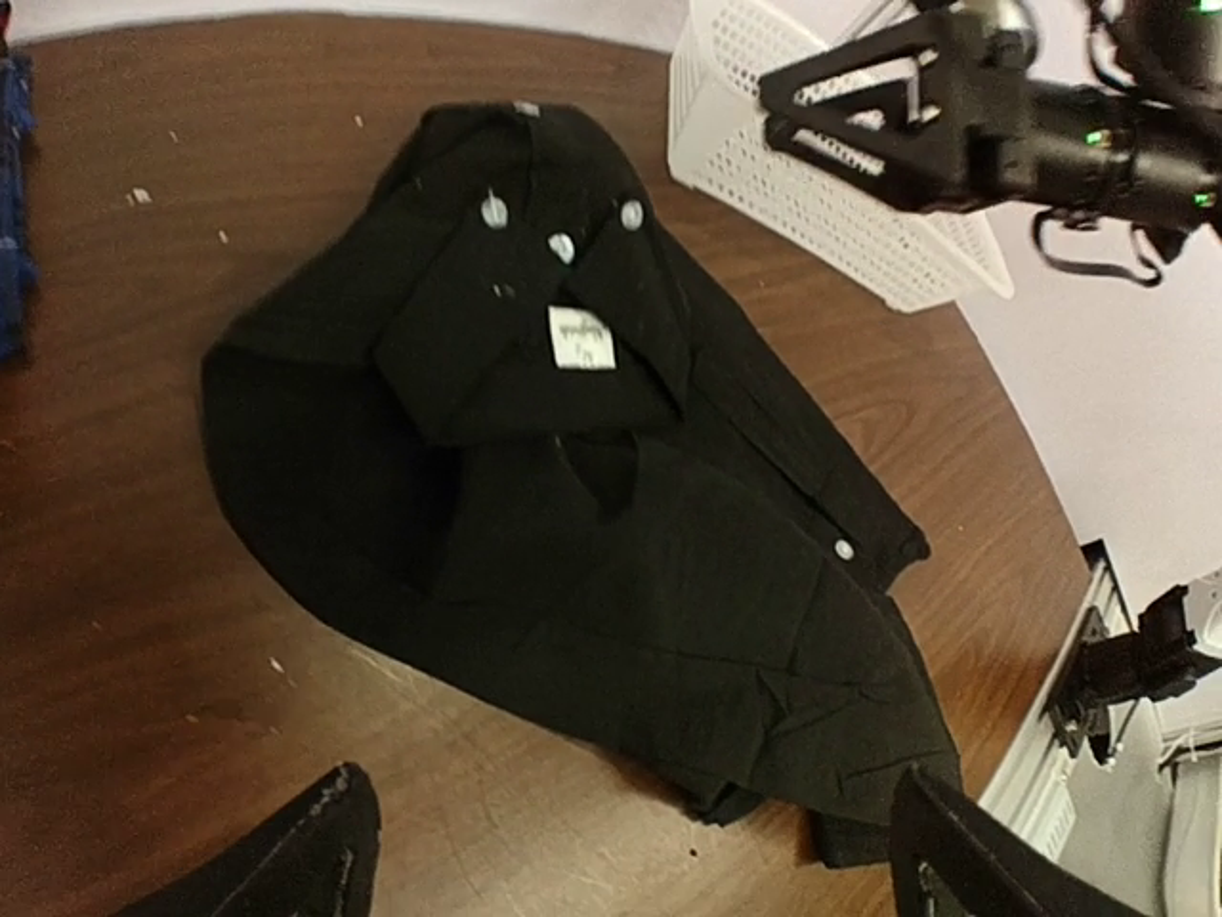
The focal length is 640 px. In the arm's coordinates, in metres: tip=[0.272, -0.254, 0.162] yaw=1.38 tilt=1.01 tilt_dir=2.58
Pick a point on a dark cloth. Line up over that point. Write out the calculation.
Dark cloth: at (646, 553)
Spot straight below the gripper: (421, 785)
Error right in the picture ≈ 0.079 m
Error up in the picture ≈ 0.101 m
Picture right, in the arm's axes = (cos(yaw), sin(yaw)) = (cos(1.38), sin(1.38)) = (0.190, 0.982)
Picture up, in the arm's axes = (-sin(yaw), cos(yaw)) = (-0.982, 0.190)
Move = error right × picture right + error up × picture up = 0.079 × (0.190, 0.982) + 0.101 × (-0.982, 0.190) = (-0.084, 0.097) m
Target = tip + move = (0.272, -0.254) + (-0.084, 0.097) = (0.188, -0.157) m
Distance to move = √((-0.084)² + 0.097²) = 0.128 m
Already lined up (within 0.02 m)? 0.128 ≥ 0.02, so no
